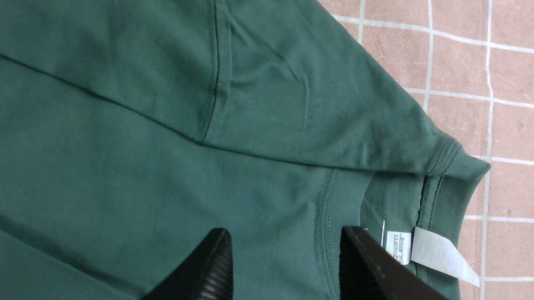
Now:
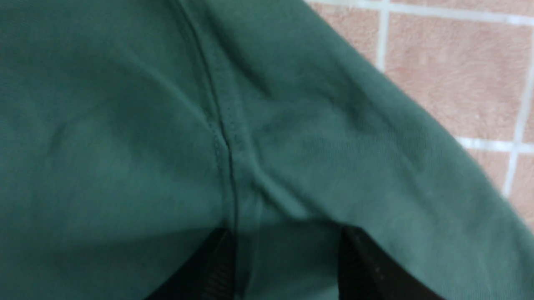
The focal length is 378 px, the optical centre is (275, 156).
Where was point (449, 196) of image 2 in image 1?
[329, 44]
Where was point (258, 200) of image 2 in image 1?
[229, 36]
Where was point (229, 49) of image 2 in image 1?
out of view
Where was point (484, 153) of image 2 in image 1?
[346, 26]
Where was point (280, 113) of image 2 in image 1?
out of view
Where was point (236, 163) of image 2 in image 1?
[218, 16]
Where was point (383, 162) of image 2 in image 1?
[294, 24]
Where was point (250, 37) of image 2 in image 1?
out of view
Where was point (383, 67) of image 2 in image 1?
out of view
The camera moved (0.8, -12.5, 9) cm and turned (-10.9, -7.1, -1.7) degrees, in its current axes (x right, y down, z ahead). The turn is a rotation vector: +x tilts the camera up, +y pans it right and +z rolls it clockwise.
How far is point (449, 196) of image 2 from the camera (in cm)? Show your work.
Match in image 1: (329, 44)
Lens distortion: small
Corrected for the turn = (329, 44) rotated by (10.9, 7.1, 1.7) degrees = (389, -42)
Parallax in y = -42 - 196 = -238 px
Pixels from centre = -42 - 156 = -198 px
Depth = (focal length * move down - pixels from centre * move ahead) / parallax = (378 * (-12.5) - (-198) * 9) / (-238) = (-4725 - (-1782)) / (-238) = -2943 / (-238) = 12.4 cm
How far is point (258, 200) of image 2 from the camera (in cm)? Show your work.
Match in image 1: (229, 36)
Lens distortion: small
Corrected for the turn = (229, 36) rotated by (10.9, 7.1, 1.7) degrees = (279, -49)
Parallax in y = -49 - 200 = -249 px
Pixels from centre = -49 - 156 = -205 px
Depth = (focal length * move down - pixels from centre * move ahead) / parallax = (378 * (-12.5) - (-205) * 9) / (-249) = (-4725 - (-1845)) / (-249) = -2880 / (-249) = 11.6 cm
